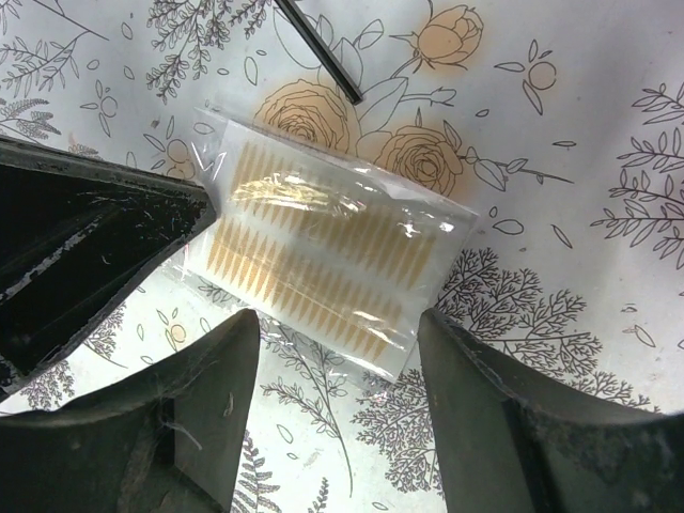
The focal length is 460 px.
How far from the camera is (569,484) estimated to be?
0.055 metres

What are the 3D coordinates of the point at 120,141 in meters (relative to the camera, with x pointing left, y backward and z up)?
(0.088, -0.184, 0.046)

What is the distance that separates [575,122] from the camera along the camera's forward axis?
131 mm

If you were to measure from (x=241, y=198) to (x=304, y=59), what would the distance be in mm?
52

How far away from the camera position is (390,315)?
155 millimetres

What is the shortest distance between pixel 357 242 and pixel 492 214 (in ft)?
0.143

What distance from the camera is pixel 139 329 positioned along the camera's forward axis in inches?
7.62

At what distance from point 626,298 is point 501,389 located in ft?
0.250

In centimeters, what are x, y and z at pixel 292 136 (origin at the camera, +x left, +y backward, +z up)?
(1.7, -16.0, 4.1)

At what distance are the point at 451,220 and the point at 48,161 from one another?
0.112m

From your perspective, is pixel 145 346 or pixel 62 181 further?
pixel 145 346

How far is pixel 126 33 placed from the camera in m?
0.176

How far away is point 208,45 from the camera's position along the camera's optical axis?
0.542 feet

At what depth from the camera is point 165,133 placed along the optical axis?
0.578ft

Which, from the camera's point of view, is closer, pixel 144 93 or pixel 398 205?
pixel 398 205

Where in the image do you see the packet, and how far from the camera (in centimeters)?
[322, 246], 15.9 centimeters

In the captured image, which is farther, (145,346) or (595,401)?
(145,346)

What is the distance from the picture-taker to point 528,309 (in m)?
0.142
